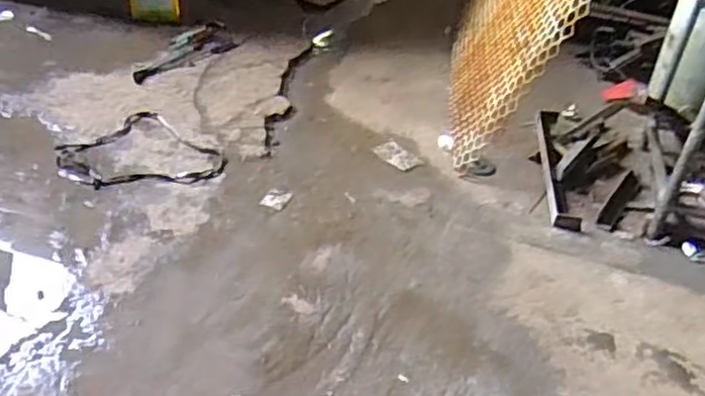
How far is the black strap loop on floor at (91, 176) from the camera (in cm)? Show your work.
Edge pixels: (56, 166), (225, 156)
Actual size ≈ 39.5 cm
Size in the image = √((225 - 56)² + (166 - 156)²) = 169 px
Focal length ≈ 660 px
Depth = focal length × actual size / size in the image = 660 × 39.5 / 169 = 154.3 cm
